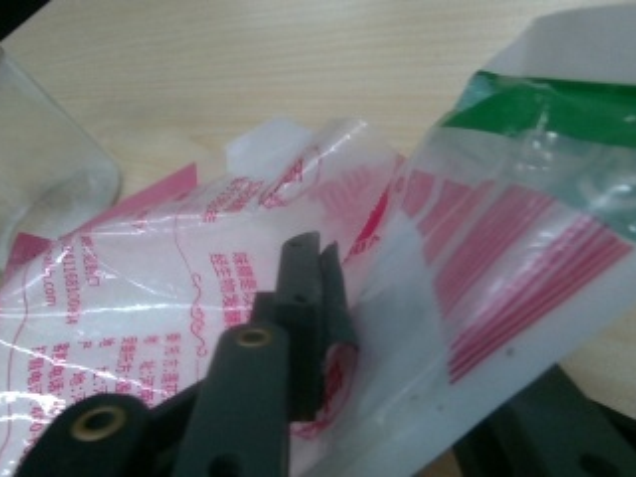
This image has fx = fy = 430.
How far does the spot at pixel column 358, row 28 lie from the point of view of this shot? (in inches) 9.0 inches.
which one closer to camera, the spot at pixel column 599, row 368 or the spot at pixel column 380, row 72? The spot at pixel column 599, row 368.
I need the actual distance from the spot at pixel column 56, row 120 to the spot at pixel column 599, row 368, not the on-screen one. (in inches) 8.7 inches.
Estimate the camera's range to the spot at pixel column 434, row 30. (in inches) 8.0 inches.
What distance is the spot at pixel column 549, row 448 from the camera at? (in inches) 2.0 inches.
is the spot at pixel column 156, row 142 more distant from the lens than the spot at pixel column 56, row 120 Yes.
